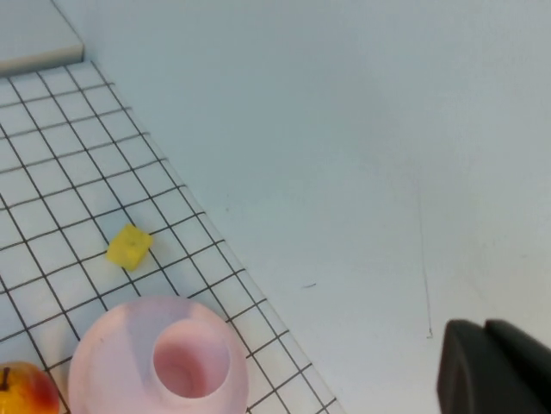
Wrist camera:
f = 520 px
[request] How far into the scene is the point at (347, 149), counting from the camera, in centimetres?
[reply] I'd estimate 48.4 cm.
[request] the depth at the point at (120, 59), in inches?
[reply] The camera is 29.1 in from the point at (120, 59).
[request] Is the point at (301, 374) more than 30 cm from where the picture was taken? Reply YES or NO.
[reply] YES.
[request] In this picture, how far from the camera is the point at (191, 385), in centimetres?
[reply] 56.6 cm from the camera.
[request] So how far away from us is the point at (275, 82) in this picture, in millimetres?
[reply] Somewhere near 522 mm.
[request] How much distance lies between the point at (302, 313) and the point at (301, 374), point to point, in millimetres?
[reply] ~78 mm
